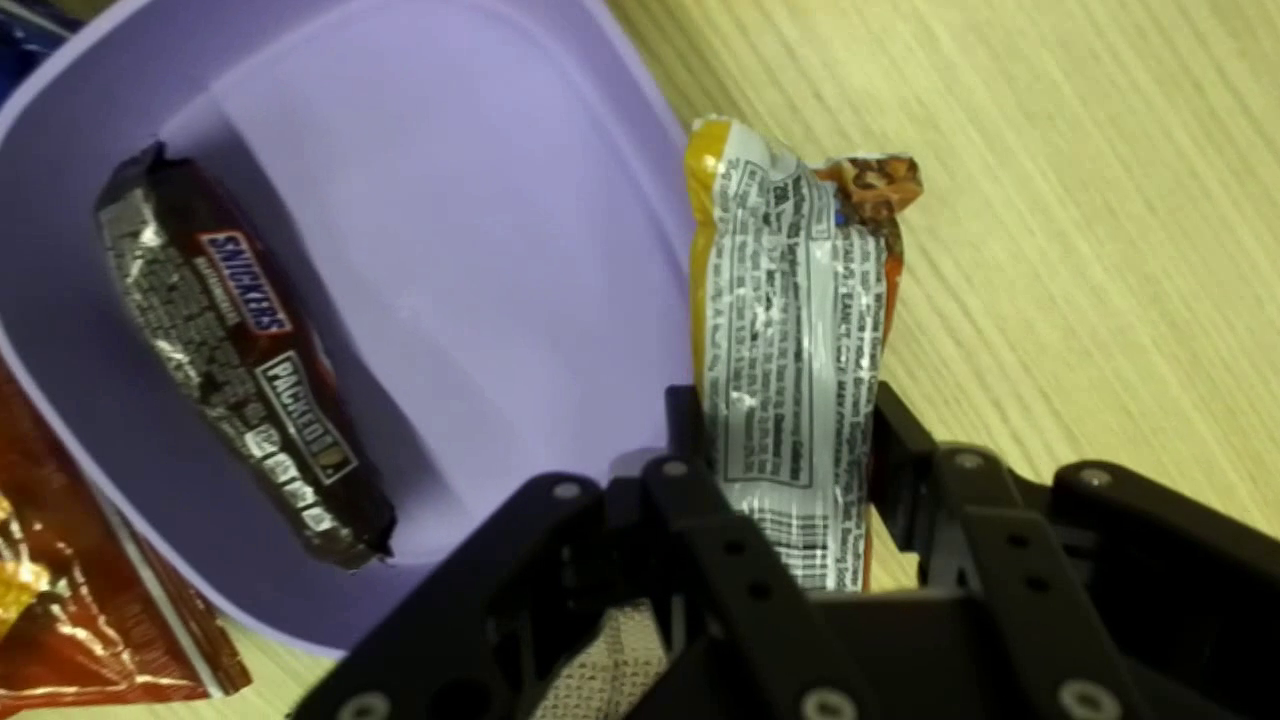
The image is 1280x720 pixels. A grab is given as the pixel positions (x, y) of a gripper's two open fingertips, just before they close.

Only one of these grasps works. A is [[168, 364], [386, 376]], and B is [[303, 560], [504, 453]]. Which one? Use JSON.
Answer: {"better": "A", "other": "off_balance"}

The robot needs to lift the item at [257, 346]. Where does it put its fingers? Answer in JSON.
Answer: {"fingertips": [[190, 423], [382, 330]]}

